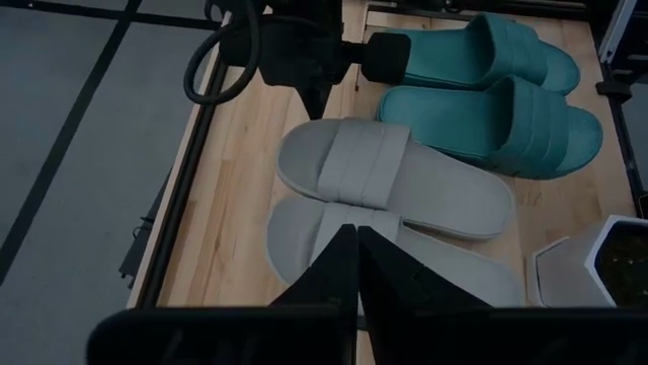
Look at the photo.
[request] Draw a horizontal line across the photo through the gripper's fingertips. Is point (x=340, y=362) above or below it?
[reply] Below.
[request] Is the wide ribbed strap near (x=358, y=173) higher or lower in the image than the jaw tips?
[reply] Higher.
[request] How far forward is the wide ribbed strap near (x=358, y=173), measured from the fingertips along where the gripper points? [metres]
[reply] Approximately 0.209 metres.
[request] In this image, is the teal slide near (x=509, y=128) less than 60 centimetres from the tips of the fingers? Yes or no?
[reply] Yes.
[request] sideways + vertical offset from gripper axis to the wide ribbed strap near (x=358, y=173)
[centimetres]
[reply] Right 2.1 centimetres, then down 4.4 centimetres.
